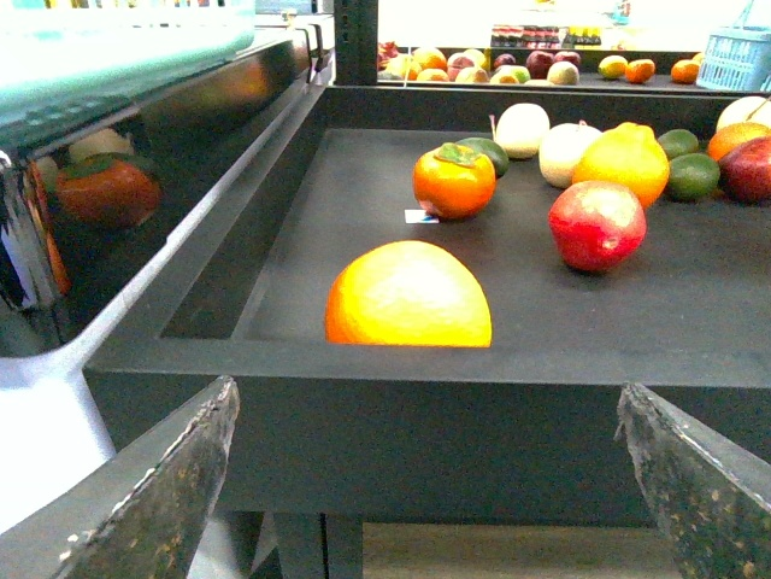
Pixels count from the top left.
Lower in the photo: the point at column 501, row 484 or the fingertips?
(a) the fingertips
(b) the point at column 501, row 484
b
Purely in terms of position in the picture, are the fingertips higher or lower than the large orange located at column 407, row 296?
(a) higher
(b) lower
b
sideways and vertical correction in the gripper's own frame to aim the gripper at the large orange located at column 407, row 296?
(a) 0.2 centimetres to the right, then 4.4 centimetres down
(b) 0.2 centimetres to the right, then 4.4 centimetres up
a
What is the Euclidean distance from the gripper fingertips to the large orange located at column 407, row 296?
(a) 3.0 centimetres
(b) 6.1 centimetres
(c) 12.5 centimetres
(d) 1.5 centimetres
c
